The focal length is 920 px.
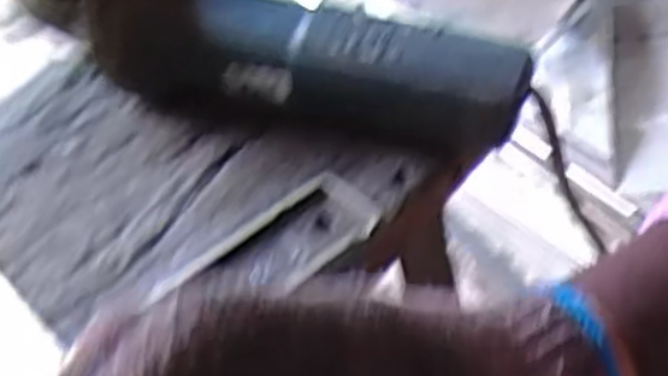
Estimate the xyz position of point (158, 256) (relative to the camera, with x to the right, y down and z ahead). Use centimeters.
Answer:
(-8.3, 3.3, 45.8)

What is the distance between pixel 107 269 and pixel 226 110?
0.364ft

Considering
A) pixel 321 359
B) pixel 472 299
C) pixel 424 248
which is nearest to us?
pixel 321 359

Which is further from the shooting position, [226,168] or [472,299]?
[472,299]

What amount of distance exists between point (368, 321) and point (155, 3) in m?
0.30

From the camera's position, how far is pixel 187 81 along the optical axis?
0.51 m

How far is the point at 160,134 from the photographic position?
527 mm

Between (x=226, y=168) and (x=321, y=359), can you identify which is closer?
(x=321, y=359)

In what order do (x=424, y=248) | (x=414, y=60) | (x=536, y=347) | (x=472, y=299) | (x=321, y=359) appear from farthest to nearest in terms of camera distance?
(x=472, y=299), (x=424, y=248), (x=414, y=60), (x=536, y=347), (x=321, y=359)

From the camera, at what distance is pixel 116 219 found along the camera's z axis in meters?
0.48

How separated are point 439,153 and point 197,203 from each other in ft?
0.41

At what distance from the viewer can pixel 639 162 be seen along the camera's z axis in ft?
2.95

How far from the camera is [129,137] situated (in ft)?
1.74

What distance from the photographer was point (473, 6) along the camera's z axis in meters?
1.18

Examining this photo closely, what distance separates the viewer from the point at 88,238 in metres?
0.47

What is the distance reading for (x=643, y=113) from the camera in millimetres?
955

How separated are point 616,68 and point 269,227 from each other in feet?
2.26

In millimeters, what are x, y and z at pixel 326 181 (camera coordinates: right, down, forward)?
(-3, -3, 463)

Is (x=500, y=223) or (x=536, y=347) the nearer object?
(x=536, y=347)

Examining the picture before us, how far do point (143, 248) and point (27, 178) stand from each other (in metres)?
0.09

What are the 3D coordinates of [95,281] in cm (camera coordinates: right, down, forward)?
(-11.0, 4.4, 45.3)

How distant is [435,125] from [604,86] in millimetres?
619

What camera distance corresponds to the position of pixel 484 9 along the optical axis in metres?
1.18
